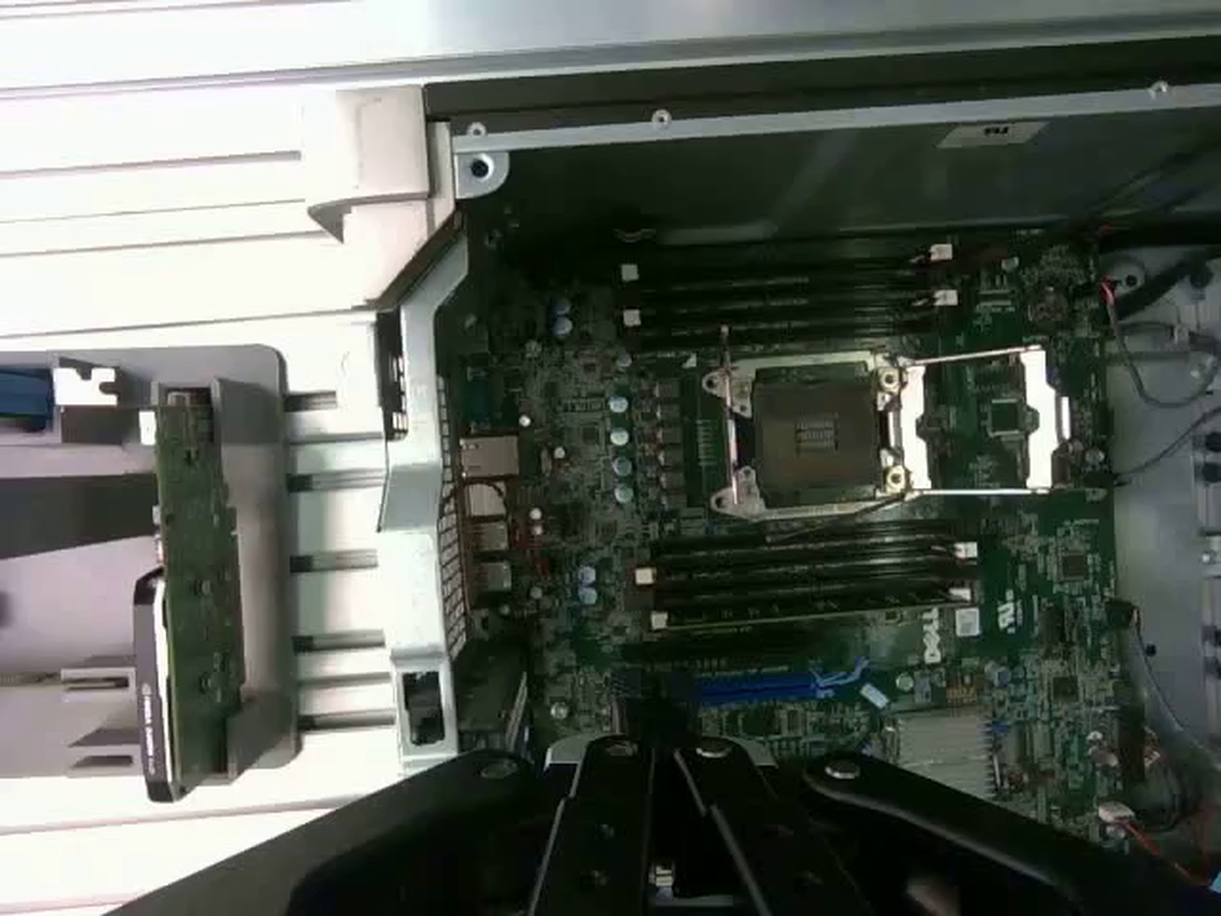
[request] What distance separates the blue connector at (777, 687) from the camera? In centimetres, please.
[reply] approximately 35 centimeters
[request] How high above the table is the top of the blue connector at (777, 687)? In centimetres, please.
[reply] approximately 3 centimeters
